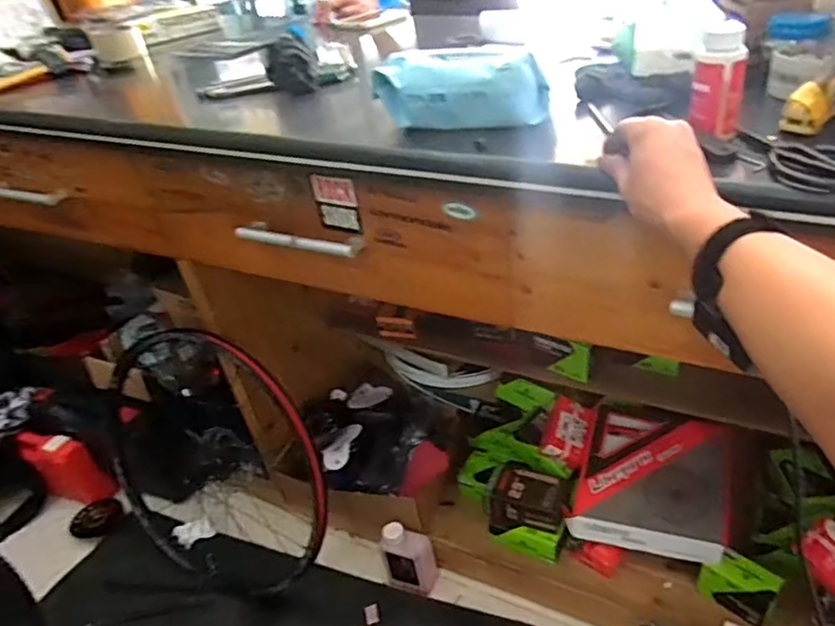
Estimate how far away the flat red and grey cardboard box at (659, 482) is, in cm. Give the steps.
Opposite edges: (573, 491), (731, 491)
Real span: about 28.2 cm
Span in pixels = 731 - 573 = 158 px
Focal length: about 600 px
Distance = focal length * real span / span in pixels = 600 * 28.2 / 158 = 107.1 cm
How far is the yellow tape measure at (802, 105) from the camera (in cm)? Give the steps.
Opposite edges: (808, 80), (808, 136)
Real span: about 5.2 cm
Span in pixels = 136 - 80 = 56 px
Distance = focal length * real span / span in pixels = 600 * 5.2 / 56 = 55.7 cm
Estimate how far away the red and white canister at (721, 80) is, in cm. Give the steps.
Opposite edges: (727, 19), (710, 137)
Real span: about 11.0 cm
Span in pixels = sqrt((727 - 710)^2 + (137 - 19)^2) = 119 px
Distance = focal length * real span / span in pixels = 600 * 11.0 / 119 = 55.5 cm
